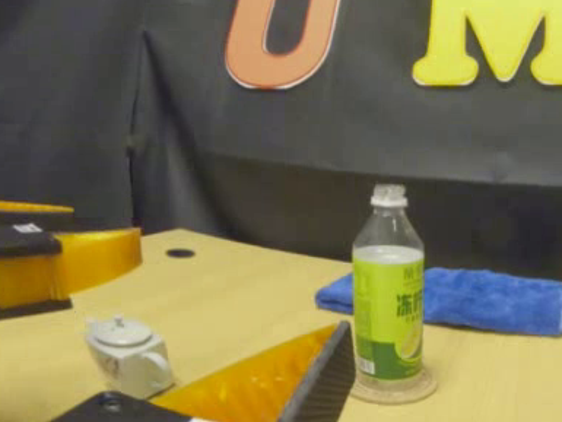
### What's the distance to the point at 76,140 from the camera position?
about 113.4 centimetres

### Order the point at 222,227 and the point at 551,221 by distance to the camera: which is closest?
the point at 551,221

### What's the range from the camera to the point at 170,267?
about 80.5 centimetres

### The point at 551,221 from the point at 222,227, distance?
about 71.4 centimetres

